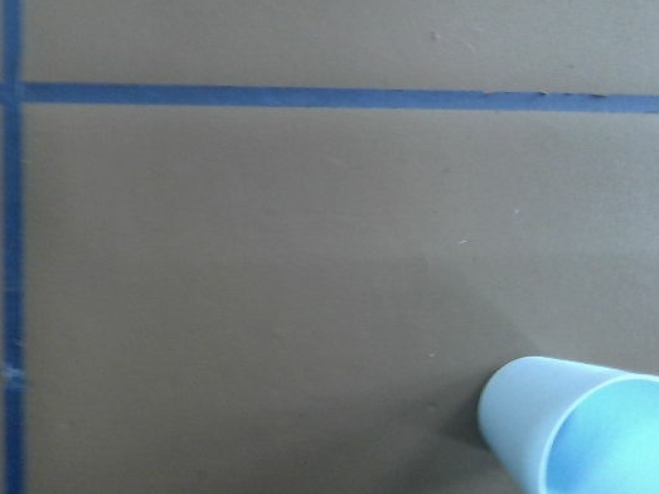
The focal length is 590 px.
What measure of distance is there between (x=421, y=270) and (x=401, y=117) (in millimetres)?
79

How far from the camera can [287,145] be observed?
0.959 feet

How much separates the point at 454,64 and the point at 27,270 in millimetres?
234

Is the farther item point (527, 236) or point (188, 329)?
point (527, 236)

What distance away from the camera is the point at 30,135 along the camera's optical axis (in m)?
0.272

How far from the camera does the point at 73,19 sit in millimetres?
275

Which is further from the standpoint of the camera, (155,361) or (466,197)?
(466,197)

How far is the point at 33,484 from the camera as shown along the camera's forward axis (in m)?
0.272

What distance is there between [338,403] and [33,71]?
0.218m

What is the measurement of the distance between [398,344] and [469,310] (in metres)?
0.041

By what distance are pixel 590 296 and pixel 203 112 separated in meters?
0.224

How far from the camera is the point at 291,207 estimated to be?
293mm

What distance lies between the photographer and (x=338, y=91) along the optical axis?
29.7 centimetres

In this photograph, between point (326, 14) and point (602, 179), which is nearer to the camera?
point (326, 14)

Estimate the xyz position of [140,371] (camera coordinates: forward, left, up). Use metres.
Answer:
(0.281, 0.092, -0.060)

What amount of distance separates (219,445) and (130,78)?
0.603ft

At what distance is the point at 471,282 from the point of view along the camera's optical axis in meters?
0.308

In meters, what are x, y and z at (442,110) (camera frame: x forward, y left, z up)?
(0.306, -0.058, 0.070)

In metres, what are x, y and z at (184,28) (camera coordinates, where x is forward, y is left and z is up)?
(0.284, 0.070, 0.106)

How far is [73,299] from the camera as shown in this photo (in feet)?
0.904

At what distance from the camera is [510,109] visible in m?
0.312
